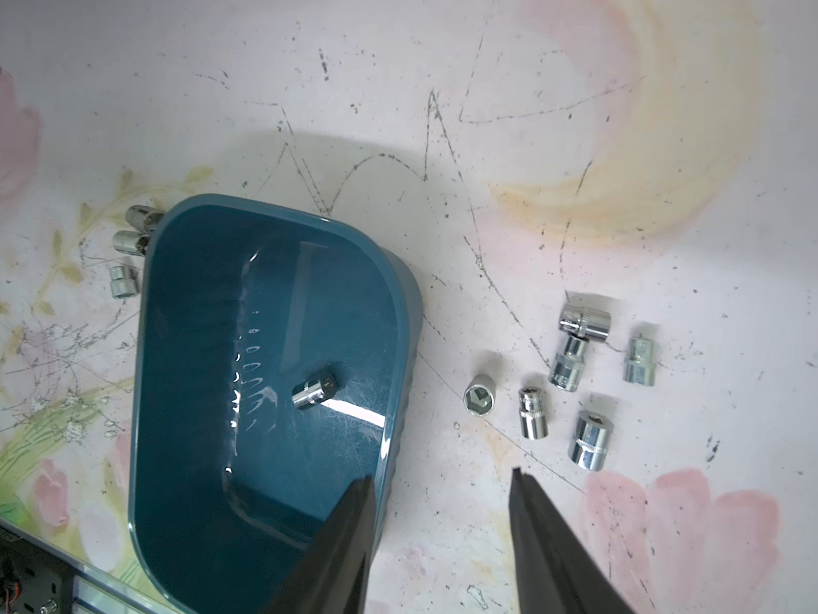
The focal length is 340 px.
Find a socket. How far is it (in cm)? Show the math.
Location: (313, 394)
Edge pixels: (293, 402), (335, 379)
Size in pixels = √((335 − 293)² + (402 − 379)²) = 48 px
True size ≈ 3.1 cm
Depth = focal length × true size / size in pixels = 340 × 3.1 / 48 = 22.0 cm
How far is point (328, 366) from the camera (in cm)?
25.0
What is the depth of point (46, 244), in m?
0.315
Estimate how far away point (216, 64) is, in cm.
25.1
